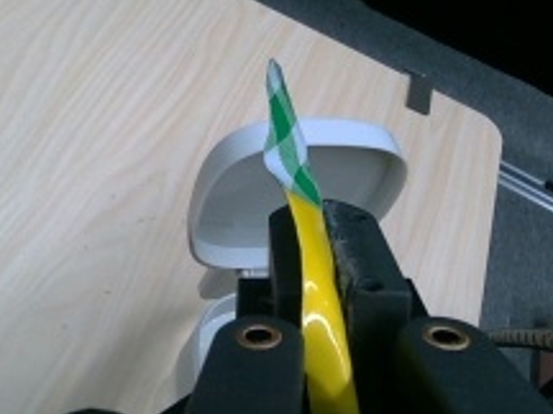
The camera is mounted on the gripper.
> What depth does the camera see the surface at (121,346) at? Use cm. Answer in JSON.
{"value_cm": 29.9}
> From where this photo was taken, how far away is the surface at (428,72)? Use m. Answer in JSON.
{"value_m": 1.573}
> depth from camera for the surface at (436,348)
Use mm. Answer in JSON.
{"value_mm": 69}
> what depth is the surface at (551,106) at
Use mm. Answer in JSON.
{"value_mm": 1663}
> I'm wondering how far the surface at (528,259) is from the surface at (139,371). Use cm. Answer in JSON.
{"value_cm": 119.0}
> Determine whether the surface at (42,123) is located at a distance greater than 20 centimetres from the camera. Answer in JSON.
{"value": true}
